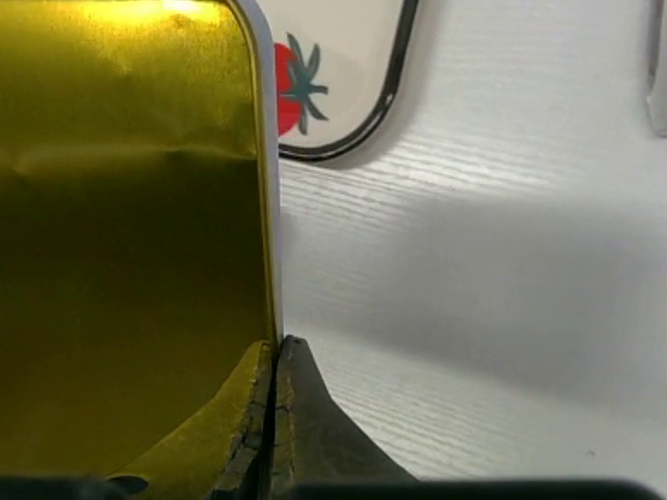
the surface at (506, 186) compared to the surface at (286, 126), nearer: the surface at (506, 186)
farther from viewpoint the surface at (423, 414) vs the surface at (66, 48): the surface at (423, 414)
more distant of the surface at (129, 423) / the surface at (437, 476): the surface at (437, 476)
the surface at (399, 280) distance from lens: 33.4 centimetres
measured distance the surface at (129, 423) to the surface at (286, 126): 21.7 centimetres
